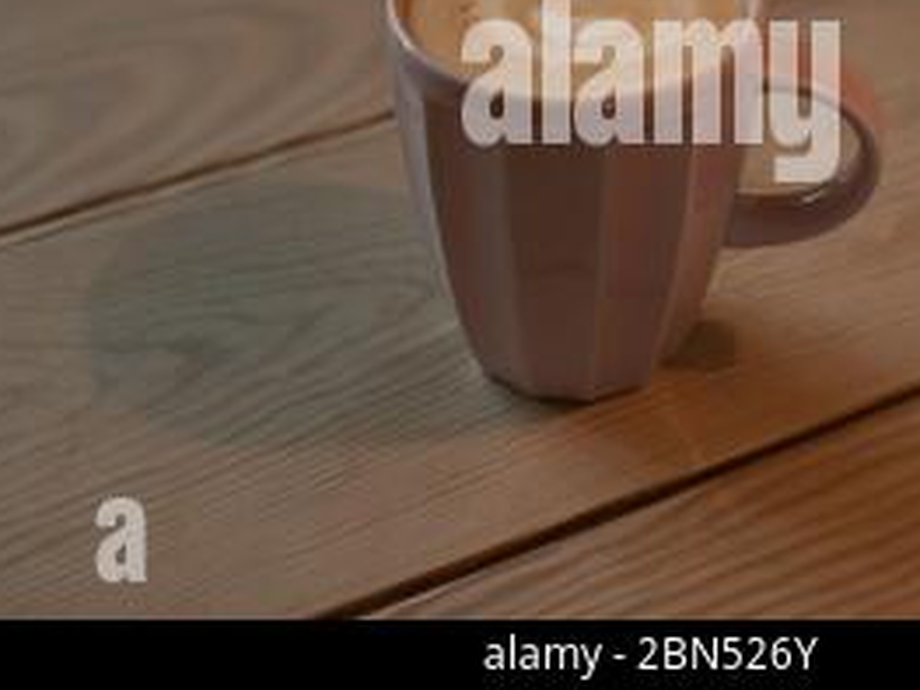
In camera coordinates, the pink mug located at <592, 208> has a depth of 62 cm.
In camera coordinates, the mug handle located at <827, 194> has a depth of 67 cm.
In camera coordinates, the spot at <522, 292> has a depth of 64 cm.
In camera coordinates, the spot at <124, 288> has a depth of 70 cm.
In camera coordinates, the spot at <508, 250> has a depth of 63 cm.
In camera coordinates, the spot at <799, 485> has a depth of 65 cm.
